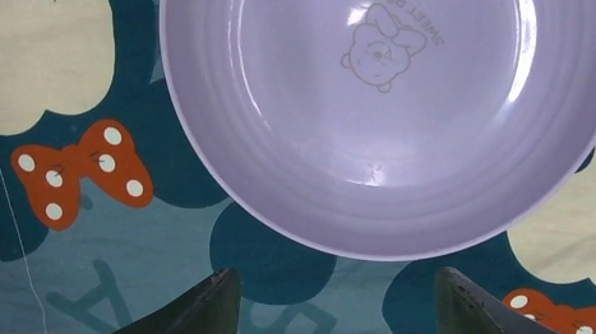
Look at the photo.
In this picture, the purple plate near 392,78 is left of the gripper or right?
right
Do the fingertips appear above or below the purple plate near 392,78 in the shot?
below
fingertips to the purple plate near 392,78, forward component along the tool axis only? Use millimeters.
122
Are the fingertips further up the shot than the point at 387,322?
yes
